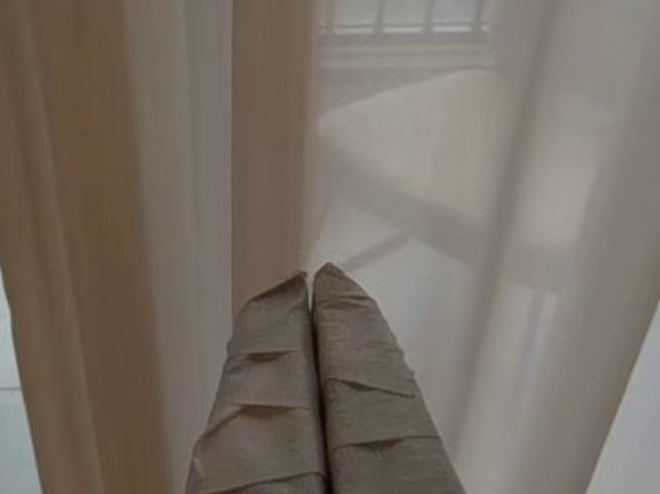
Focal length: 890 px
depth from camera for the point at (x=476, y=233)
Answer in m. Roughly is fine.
Roughly 0.60 meters from the viewpoint.
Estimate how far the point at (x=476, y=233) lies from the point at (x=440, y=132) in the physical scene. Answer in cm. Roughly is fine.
My estimate is 8 centimeters.
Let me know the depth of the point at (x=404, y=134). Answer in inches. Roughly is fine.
Estimated at 22 inches.
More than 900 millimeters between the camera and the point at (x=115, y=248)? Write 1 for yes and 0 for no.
0
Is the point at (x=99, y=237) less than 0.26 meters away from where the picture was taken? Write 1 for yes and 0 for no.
0
